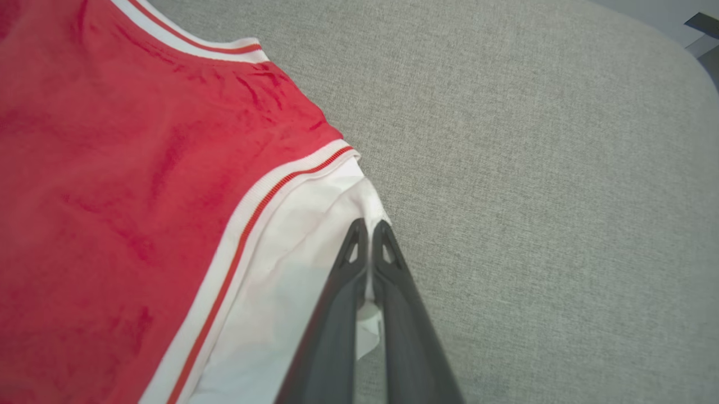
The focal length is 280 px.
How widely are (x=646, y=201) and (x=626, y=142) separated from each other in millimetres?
41

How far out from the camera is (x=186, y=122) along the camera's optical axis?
144mm

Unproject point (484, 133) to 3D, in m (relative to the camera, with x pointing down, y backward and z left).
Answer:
(-0.041, -0.167, -0.077)

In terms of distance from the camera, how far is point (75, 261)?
0.125 meters

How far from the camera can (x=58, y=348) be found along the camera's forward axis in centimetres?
11.7

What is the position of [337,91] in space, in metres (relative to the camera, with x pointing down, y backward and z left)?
(-0.065, -0.165, 0.012)

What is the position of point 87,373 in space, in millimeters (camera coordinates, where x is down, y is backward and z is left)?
(78, -117, 122)

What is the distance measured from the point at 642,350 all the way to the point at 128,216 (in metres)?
0.284

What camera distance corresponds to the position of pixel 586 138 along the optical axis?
17.5 centimetres

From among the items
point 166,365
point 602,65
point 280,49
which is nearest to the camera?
point 166,365

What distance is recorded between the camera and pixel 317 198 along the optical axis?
0.441ft

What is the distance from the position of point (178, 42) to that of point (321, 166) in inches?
4.61

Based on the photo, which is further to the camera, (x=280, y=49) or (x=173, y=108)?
(x=280, y=49)

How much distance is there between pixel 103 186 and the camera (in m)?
0.131

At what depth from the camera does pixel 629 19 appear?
222 millimetres

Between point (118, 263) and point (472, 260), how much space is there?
176mm

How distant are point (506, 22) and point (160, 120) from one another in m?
0.237

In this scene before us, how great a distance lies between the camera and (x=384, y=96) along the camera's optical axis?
167mm

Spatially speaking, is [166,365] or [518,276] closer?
[166,365]

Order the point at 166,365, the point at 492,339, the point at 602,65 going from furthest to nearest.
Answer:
the point at 602,65 > the point at 492,339 > the point at 166,365

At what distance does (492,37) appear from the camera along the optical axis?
0.625 feet

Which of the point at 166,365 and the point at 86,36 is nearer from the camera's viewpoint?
the point at 166,365
